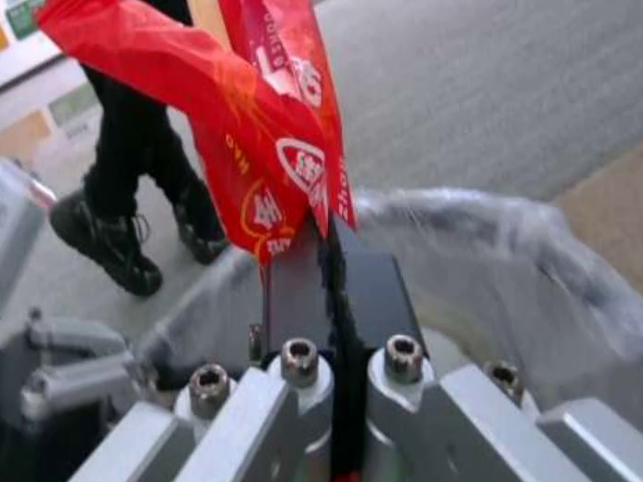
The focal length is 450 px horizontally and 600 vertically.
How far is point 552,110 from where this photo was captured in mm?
1009

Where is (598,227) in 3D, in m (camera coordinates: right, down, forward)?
(0.428, -0.016, 0.727)

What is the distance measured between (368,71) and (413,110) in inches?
15.48

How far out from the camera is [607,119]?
0.919 m

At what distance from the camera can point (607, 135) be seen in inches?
34.73

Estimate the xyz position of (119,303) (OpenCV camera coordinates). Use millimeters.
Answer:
(-490, 112, 1030)

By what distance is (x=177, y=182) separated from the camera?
1007 millimetres

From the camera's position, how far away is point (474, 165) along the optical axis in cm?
96.4

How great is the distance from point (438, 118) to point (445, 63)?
29.5 centimetres

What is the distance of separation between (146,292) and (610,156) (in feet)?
3.167

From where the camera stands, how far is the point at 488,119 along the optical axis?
1.082 meters

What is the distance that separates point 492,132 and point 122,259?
2.802ft

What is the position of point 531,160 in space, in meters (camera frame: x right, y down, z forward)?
(0.410, -0.120, 0.911)

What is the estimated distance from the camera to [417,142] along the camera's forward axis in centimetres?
111.5

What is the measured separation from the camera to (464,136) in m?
1.060

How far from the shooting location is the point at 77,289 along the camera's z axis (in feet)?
3.637
